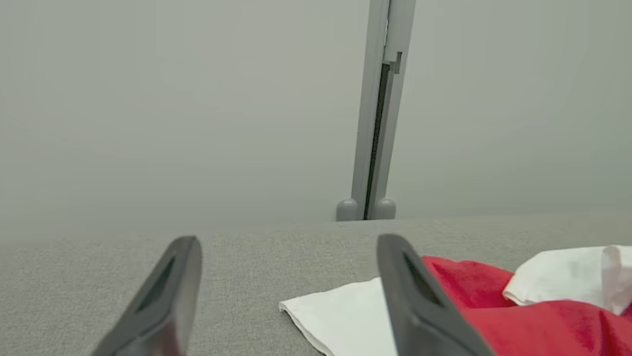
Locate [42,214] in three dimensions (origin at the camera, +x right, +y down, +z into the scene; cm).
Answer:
(-48.2, 6.4, 75.7)

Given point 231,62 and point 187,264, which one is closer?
point 187,264

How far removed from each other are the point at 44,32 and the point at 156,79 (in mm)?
168

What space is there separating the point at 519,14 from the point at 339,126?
0.34 metres

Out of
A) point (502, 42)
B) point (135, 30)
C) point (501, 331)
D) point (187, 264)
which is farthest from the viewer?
point (502, 42)

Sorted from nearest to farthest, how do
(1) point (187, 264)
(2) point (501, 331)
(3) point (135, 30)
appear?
(1) point (187, 264) → (2) point (501, 331) → (3) point (135, 30)

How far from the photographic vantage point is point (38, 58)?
662 millimetres

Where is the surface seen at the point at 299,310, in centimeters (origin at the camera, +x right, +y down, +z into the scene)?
(-1.3, 10.3, 33.6)

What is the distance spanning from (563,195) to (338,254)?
684 millimetres

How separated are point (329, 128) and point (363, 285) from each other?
1.470ft

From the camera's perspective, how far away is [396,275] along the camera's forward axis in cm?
9.1

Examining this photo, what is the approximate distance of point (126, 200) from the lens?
77.3cm

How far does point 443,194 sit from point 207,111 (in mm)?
471

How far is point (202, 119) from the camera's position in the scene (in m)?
0.74

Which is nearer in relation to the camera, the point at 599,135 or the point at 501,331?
the point at 501,331

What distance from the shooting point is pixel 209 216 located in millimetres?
813

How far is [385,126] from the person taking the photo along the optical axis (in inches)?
31.66

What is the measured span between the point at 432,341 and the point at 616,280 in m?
0.24

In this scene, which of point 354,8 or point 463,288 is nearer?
point 463,288

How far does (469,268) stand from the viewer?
37.2cm

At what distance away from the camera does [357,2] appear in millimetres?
711

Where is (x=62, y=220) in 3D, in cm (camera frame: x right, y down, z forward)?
(-45.2, 7.6, 76.8)

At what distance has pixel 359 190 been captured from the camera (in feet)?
2.77
